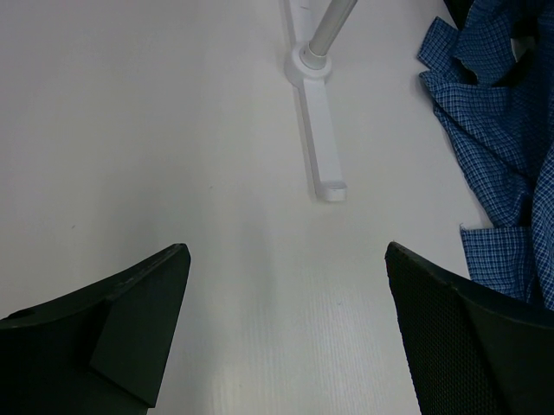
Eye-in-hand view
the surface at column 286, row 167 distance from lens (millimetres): 398
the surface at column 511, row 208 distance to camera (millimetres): 428
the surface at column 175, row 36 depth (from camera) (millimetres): 413
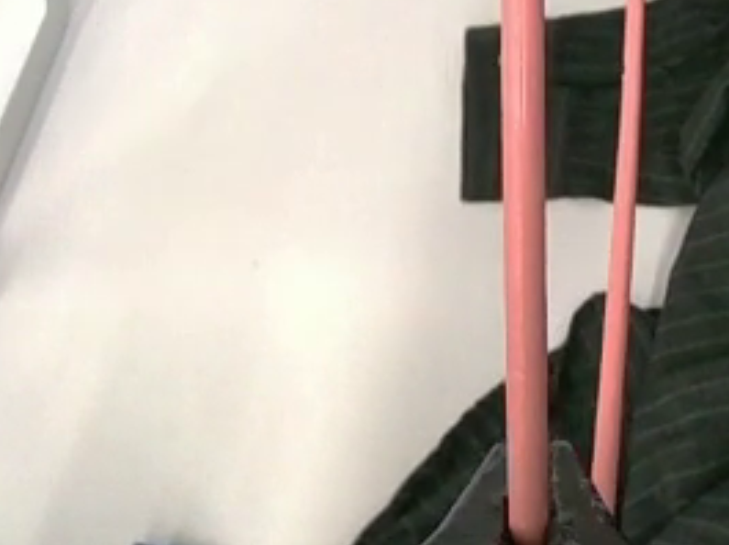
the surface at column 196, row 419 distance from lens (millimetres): 557
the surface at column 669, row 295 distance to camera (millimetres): 476
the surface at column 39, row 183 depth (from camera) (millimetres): 640
